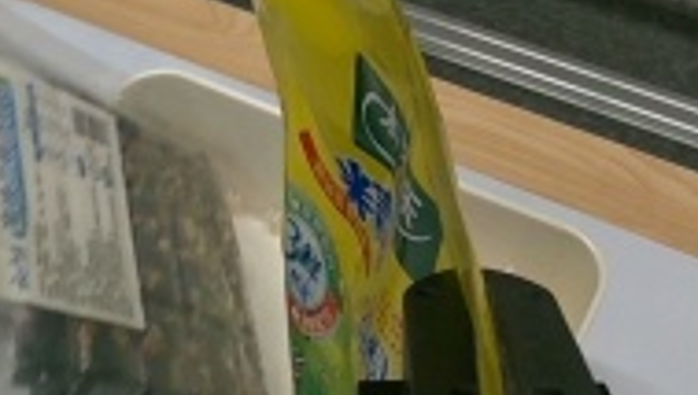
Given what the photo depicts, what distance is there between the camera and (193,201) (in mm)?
363

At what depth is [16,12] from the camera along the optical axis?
541 millimetres

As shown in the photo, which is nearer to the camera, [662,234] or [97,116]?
[97,116]

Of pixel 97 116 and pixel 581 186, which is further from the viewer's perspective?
pixel 581 186

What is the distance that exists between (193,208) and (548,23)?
3.733 ft

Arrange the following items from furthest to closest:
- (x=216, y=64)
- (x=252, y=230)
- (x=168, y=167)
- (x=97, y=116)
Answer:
(x=216, y=64) → (x=252, y=230) → (x=168, y=167) → (x=97, y=116)

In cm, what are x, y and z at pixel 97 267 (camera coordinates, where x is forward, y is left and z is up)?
(28.6, 8.7, -2.5)

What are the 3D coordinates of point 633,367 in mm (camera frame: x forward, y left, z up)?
(382, -141, -84)

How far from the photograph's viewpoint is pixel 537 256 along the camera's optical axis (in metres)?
0.340

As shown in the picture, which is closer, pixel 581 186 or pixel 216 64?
pixel 581 186

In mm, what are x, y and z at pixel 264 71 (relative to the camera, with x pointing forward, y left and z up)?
(529, 53, 79)

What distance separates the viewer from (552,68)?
4.318 ft

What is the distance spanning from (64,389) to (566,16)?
1275 millimetres

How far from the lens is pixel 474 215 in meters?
0.344

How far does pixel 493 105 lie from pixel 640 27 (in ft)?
3.194

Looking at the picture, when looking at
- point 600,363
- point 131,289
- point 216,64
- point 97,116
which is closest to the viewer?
point 131,289

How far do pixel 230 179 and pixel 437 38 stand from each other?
100.0 cm

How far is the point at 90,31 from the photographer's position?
530mm

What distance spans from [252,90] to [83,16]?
15.3cm

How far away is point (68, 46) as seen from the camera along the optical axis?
52.2 cm

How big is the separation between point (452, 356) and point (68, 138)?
0.251 meters

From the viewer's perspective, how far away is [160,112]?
0.395 meters

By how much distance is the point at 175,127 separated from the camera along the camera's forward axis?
1.314 feet
